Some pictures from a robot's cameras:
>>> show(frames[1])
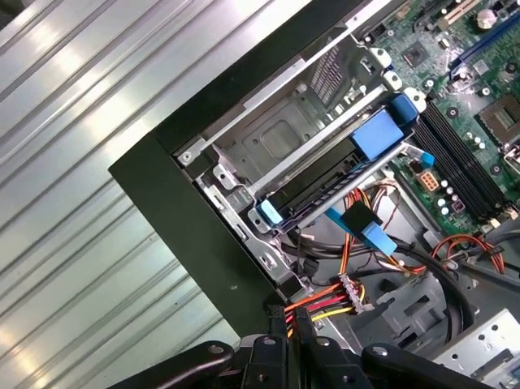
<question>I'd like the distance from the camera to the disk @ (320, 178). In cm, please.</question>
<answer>The depth is 20.6 centimetres.</answer>
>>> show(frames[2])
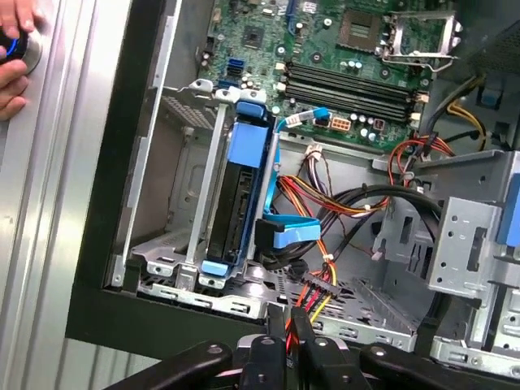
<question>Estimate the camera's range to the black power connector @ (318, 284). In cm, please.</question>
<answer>It's 19.4 centimetres away.</answer>
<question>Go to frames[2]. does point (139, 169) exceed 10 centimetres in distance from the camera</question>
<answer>Yes.</answer>
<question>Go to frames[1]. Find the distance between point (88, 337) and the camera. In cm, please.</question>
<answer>37.6 centimetres from the camera.</answer>
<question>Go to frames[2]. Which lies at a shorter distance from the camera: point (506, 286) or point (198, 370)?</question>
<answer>Point (198, 370) is in front.</answer>
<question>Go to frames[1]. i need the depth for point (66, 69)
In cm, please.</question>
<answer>That's 36.5 centimetres.</answer>
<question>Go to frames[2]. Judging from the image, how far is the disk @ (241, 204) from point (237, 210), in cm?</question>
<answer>Roughly 0.5 centimetres in a straight line.</answer>
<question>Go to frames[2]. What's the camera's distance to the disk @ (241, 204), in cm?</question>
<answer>Roughly 21.5 centimetres.</answer>
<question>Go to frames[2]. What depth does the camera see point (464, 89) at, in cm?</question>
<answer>Point (464, 89) sits about 32.8 centimetres away.</answer>
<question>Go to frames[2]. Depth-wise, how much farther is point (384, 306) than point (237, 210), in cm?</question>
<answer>Something like 4.9 centimetres.</answer>
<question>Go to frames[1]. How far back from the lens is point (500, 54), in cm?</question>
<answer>33.2 centimetres or so.</answer>
